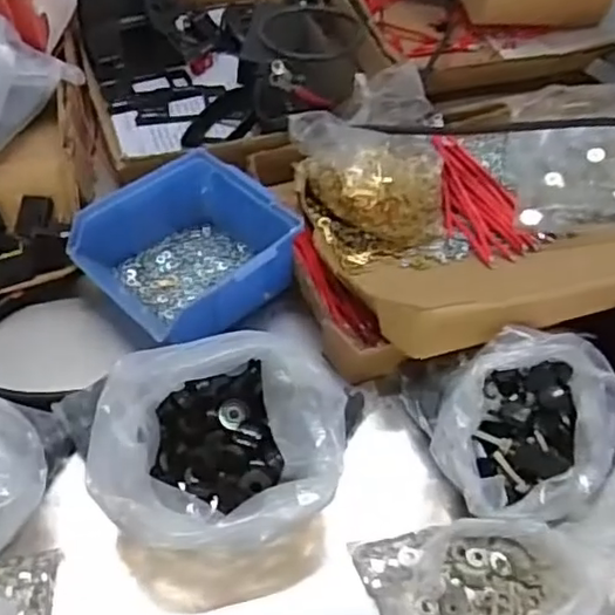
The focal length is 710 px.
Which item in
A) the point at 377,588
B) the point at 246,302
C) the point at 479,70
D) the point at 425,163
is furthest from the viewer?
the point at 479,70

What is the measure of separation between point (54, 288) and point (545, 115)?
42.7cm

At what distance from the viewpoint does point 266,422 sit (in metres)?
0.44

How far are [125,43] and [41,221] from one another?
0.977 feet

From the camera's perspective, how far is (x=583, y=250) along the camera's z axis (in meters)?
0.56

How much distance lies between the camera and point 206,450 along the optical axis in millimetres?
438

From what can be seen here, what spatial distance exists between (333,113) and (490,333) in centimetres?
27.2

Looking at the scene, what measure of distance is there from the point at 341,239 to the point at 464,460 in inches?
8.77

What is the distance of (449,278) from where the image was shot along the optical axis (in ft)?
1.79

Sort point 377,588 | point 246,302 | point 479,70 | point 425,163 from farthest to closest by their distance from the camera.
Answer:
1. point 479,70
2. point 425,163
3. point 246,302
4. point 377,588

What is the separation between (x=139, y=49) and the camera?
74.1cm

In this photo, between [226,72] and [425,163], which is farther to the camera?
[226,72]

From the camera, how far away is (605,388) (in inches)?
16.65

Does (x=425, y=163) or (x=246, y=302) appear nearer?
(x=246, y=302)

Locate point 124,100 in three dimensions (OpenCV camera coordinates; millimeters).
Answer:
(-185, -208, 704)

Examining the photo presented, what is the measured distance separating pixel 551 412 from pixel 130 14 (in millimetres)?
590

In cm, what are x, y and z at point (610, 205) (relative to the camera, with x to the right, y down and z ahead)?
(23.4, -7.9, 59.3)

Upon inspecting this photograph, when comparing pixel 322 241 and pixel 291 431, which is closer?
pixel 291 431

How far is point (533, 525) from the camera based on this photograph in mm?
374

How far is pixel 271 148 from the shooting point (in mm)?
605

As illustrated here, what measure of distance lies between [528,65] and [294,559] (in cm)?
52.4

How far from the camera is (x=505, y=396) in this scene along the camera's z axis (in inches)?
18.36

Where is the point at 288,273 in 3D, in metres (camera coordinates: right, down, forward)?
(-0.015, -0.025, 0.536)
